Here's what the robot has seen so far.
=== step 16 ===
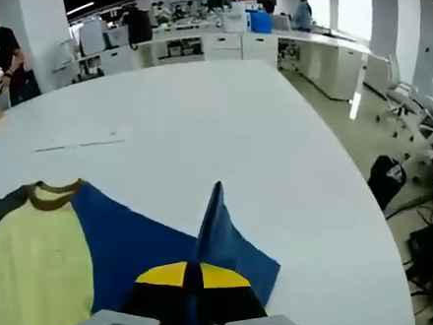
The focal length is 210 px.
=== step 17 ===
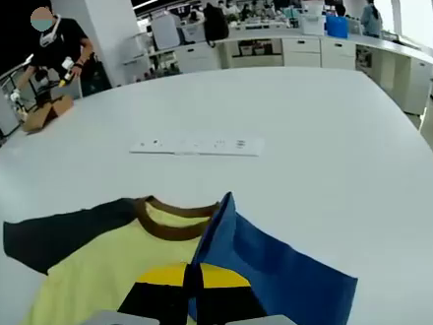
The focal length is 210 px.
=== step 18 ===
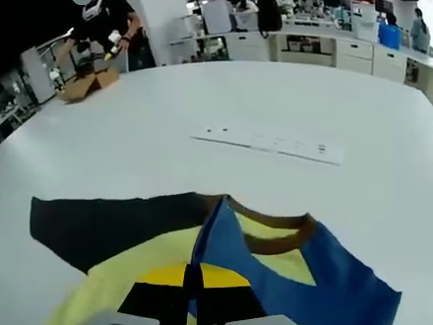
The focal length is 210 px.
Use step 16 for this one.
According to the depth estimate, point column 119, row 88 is 691 mm from the camera.
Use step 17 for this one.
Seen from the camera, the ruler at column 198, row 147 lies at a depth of 432 mm.
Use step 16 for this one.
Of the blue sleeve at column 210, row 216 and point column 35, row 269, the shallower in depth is the blue sleeve at column 210, row 216.
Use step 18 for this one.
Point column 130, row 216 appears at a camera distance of 295 mm.
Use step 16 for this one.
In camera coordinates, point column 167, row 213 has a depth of 275 mm.
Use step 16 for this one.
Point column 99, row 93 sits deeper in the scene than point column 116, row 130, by 230 mm.
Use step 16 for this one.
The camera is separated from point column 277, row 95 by 565 mm.
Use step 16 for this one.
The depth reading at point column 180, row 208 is 281 mm.
